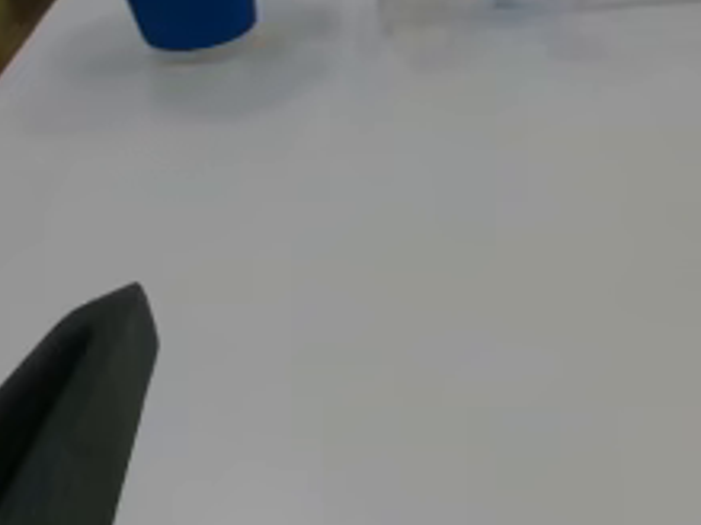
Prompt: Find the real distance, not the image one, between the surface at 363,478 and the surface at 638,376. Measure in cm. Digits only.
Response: 9.2

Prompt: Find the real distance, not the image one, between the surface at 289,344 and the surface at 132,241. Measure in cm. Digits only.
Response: 9.6

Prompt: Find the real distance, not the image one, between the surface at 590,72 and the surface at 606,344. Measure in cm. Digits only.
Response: 18.6

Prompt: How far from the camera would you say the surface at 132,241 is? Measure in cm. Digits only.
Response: 41.6

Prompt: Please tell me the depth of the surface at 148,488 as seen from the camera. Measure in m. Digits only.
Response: 0.310

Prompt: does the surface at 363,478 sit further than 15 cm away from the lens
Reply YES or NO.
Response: YES

